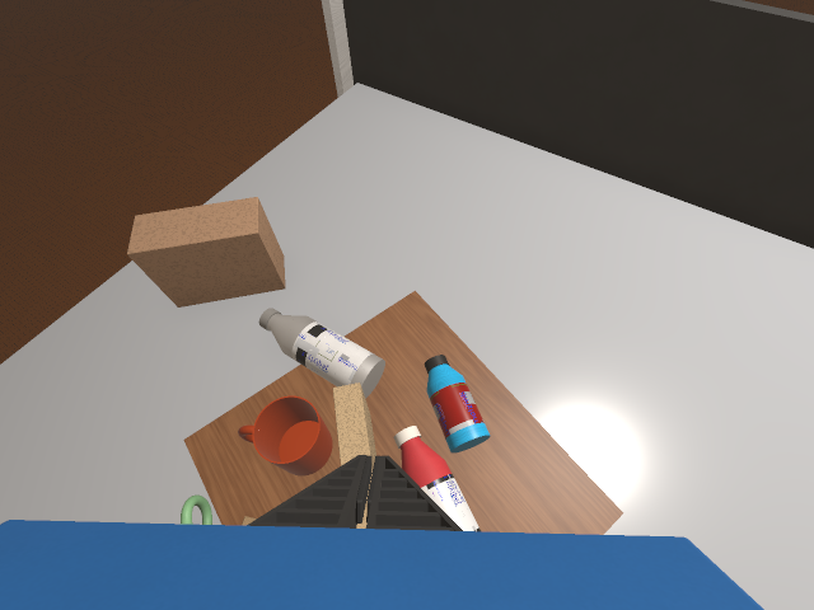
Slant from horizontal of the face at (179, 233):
0°
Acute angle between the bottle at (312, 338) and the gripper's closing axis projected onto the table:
31°
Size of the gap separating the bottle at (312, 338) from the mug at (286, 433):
0.04 m
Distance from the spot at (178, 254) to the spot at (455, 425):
0.41 m
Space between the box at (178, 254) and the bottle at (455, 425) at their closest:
0.25 m
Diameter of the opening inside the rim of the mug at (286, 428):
0.07 m
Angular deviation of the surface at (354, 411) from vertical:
90°
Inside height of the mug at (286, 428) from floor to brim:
0.08 m
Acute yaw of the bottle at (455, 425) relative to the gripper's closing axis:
69°
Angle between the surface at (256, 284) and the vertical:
0°
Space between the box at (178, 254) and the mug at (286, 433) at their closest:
0.21 m
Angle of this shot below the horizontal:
58°
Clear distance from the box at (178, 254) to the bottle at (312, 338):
0.05 m
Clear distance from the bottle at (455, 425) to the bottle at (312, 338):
0.05 m
